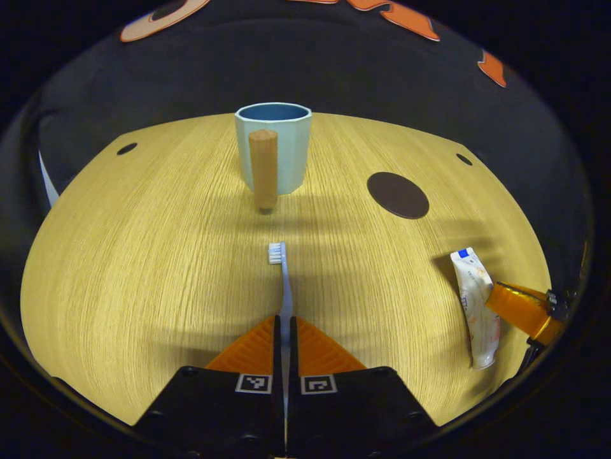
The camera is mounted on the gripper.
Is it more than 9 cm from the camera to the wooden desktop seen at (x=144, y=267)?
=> yes
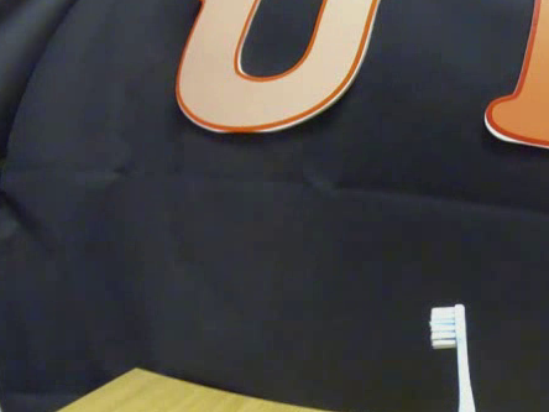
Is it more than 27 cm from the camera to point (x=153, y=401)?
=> yes
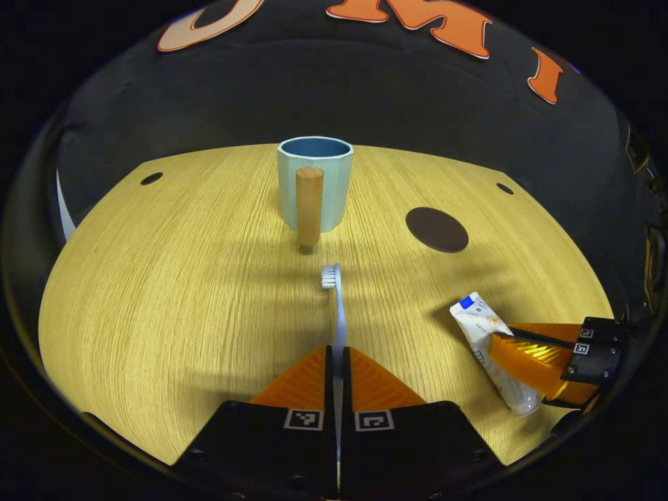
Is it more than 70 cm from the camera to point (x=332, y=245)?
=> no
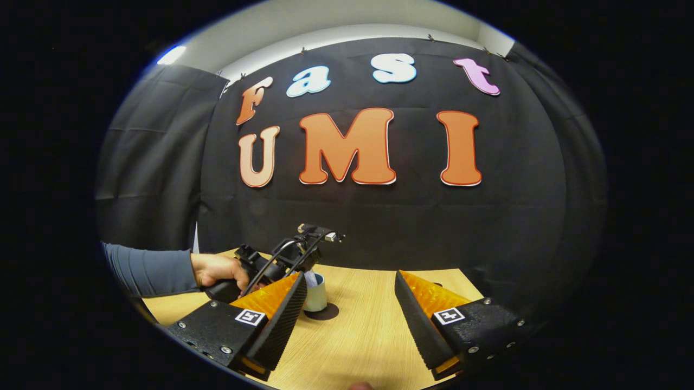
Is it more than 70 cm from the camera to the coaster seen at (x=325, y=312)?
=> no
